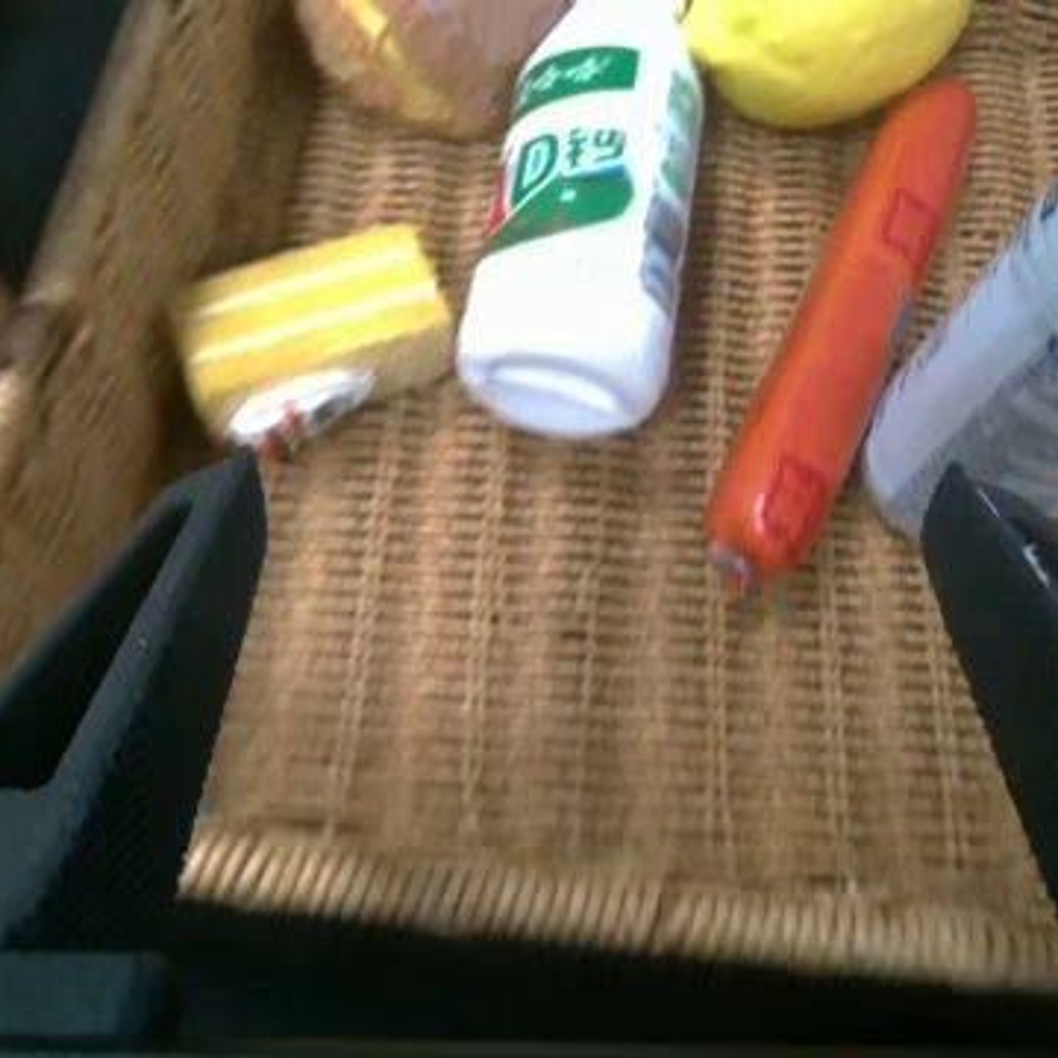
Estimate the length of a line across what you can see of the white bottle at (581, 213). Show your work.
True size ≈ 4.8 cm
Edges: (497, 201), (689, 229)
Size in pixels = √((689 − 497)² + (229 − 201)²) = 194 px
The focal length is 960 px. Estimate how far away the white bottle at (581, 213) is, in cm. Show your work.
Depth = focal length × true size ÷ size in pixels = 960 × 4.8 ÷ 194 = 23.8 cm
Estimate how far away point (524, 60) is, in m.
0.26
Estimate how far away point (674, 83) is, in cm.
24.7
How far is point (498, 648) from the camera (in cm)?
23.0
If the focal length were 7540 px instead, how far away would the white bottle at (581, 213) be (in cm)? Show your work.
Depth = focal length × true size ÷ size in pixels = 7540 × 4.8 ÷ 194 = 186.6 cm
